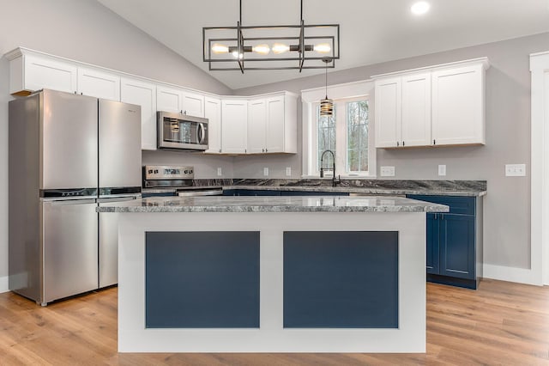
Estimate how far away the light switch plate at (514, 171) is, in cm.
368.4
